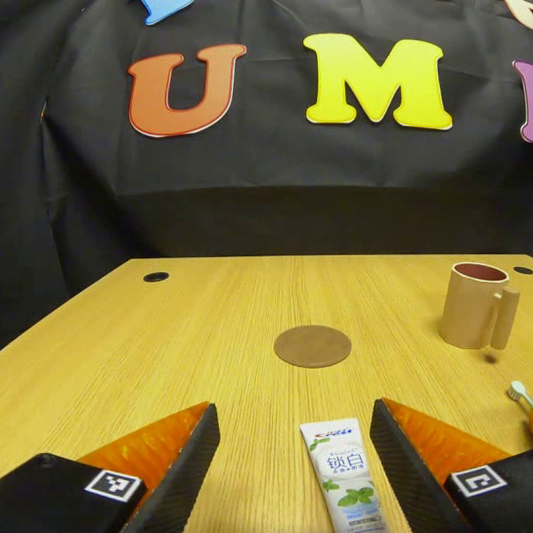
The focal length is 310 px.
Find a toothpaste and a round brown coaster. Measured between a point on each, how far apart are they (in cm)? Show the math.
Toothpaste: pixel (347, 492), depth ≈ 15.5 cm
Round brown coaster: pixel (312, 346), depth ≈ 34.5 cm
Difference across the image ≈ 7.0 cm
Depth difference = 34.5 − 15.5 = 19.0 cm
Total distance = √(difference across the image² + depth difference²) = √(7.0² + 19.0²) = 20.2 cm
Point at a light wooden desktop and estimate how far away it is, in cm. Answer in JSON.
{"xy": [144, 352], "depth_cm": 32.3}
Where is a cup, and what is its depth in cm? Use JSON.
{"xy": [476, 305], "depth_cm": 29.7}
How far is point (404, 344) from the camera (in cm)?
34.0
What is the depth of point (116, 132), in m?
0.55
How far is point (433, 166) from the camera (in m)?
0.61
